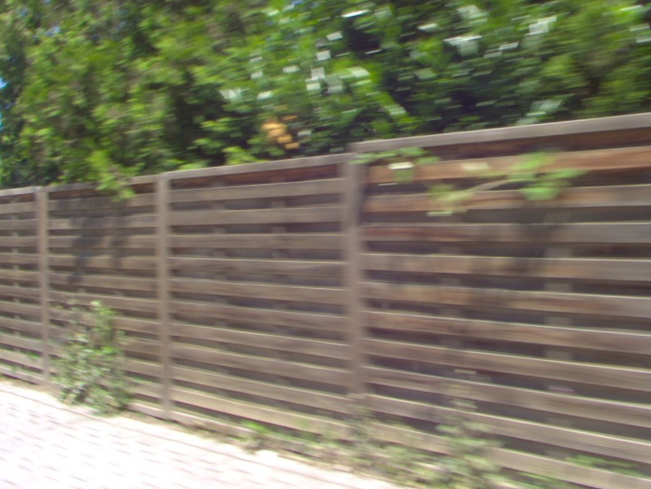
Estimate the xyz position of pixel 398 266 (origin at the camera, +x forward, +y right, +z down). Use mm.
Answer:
(3362, 406, 118)

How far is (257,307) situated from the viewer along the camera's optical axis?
4091 millimetres

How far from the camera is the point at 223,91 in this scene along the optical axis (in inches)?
180

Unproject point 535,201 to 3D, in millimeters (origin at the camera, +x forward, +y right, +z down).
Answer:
(2848, 1004, -198)

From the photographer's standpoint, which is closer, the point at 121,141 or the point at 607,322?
the point at 607,322

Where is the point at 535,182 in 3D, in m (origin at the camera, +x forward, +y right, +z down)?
(2.86, 1.01, -0.29)

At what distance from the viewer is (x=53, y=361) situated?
19.0 ft

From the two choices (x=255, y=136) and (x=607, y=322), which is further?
(x=255, y=136)

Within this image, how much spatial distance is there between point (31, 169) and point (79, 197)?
1961mm

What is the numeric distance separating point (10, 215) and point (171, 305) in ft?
8.82

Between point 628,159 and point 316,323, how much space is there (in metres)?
2.00

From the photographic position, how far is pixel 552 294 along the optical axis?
283 centimetres

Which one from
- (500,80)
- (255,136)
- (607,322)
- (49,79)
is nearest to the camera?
(607,322)

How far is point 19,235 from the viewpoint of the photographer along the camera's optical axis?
6.16 metres

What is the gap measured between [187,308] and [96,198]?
1.42 meters

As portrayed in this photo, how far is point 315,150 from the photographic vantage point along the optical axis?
14.1ft

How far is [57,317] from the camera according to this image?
5.70 m

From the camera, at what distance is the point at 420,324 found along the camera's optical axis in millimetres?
3282

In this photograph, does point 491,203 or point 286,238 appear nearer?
point 491,203

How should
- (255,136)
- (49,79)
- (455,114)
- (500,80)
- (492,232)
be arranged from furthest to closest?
(49,79) > (255,136) > (455,114) > (500,80) > (492,232)

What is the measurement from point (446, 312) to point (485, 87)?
4.78 ft

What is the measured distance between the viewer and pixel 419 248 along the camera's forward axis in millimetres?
3304

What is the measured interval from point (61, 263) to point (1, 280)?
129 cm
